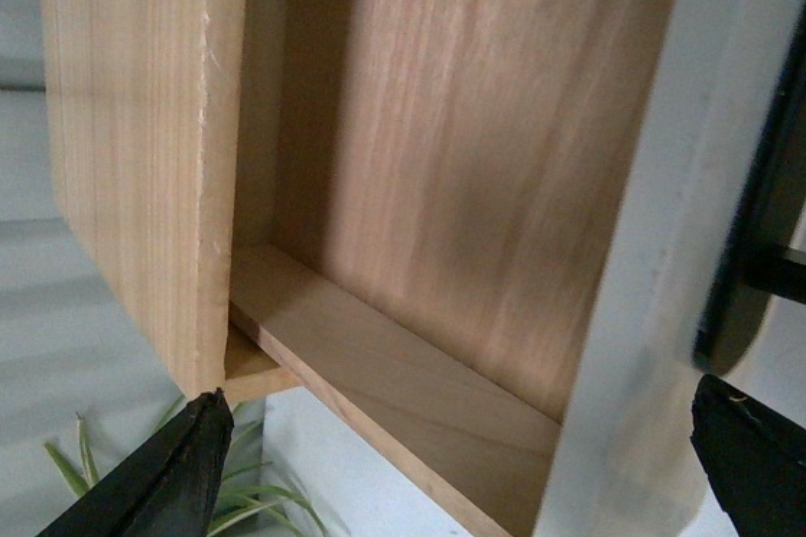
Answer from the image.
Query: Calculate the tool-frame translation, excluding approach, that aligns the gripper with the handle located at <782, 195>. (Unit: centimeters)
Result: 5.5 centimeters to the right / 3.2 centimeters up
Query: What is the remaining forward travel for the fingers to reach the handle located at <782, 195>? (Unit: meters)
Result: around 0.008 meters
